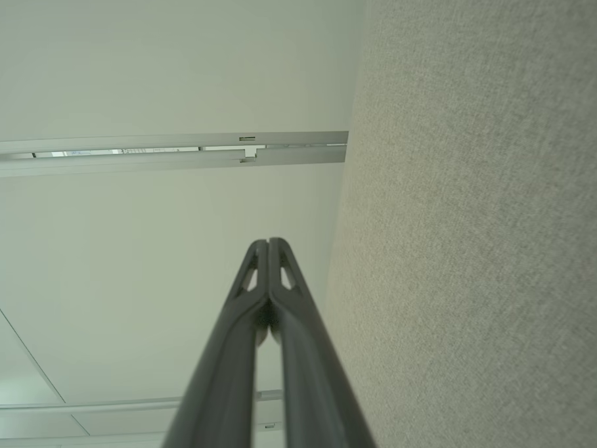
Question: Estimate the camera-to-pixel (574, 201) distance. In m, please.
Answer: 0.139 m

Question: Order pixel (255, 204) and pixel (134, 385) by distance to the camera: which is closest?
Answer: Pixel (255, 204)

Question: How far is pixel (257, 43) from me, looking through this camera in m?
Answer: 0.599 m

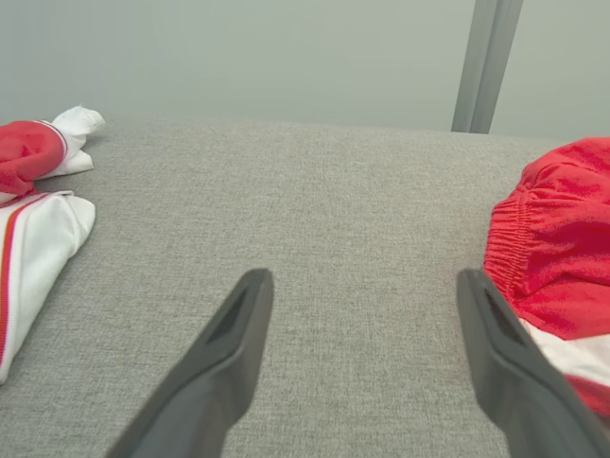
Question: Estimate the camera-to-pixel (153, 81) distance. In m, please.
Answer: 0.766 m

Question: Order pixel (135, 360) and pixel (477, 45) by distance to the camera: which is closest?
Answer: Pixel (135, 360)

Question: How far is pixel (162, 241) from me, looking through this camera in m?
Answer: 0.280 m

